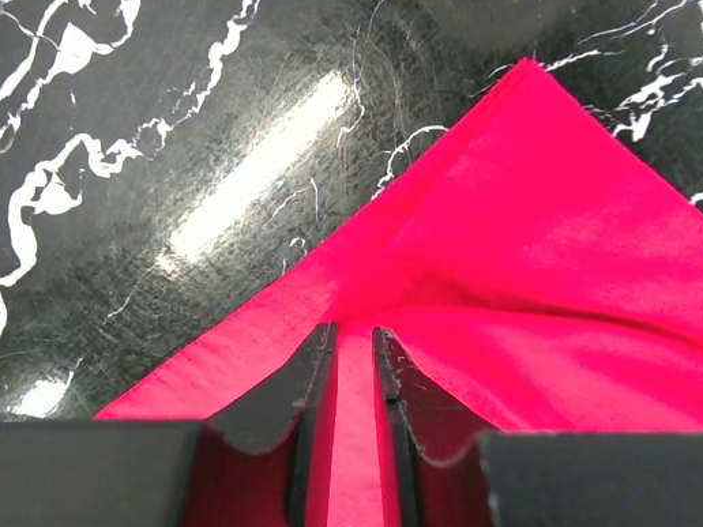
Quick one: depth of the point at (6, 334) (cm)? 25.3 cm
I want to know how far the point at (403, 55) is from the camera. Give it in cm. 19.7 cm
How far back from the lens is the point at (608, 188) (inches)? 7.6 in
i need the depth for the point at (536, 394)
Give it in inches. 8.3 in
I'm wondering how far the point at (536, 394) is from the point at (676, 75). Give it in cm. 12.9 cm
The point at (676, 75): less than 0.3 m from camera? yes
